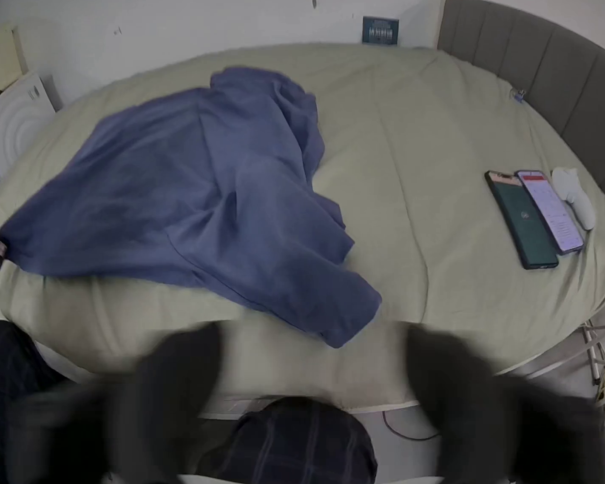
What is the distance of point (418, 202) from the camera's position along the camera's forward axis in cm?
26.3

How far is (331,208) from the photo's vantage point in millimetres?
252

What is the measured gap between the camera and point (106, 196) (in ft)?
0.935

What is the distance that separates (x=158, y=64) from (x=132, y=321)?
1259mm

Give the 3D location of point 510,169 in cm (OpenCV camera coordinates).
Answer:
(35.1, -11.3, 29.2)

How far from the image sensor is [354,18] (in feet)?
2.439

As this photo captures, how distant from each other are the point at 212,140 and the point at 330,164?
7.20 inches

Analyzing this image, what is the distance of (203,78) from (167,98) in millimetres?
159

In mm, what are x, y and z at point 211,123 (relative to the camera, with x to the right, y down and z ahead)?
(-157, -196, 357)

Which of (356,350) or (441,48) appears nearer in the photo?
(356,350)

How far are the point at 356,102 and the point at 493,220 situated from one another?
0.316 meters

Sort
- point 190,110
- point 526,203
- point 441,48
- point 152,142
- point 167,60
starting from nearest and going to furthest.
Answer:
point 526,203 → point 152,142 → point 190,110 → point 441,48 → point 167,60

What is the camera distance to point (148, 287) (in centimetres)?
21.9

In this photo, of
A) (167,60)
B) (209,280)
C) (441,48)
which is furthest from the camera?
(167,60)

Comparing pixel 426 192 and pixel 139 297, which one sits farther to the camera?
pixel 426 192

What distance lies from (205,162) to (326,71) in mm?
418

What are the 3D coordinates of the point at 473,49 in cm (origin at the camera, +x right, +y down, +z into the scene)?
(61.4, -67.5, 52.3)

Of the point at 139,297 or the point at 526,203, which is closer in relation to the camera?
the point at 139,297

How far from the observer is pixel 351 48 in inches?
26.16

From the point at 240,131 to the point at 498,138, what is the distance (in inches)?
18.78

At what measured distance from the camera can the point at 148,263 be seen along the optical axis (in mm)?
216

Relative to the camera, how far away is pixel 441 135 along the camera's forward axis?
335 mm

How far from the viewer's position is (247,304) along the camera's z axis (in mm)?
204
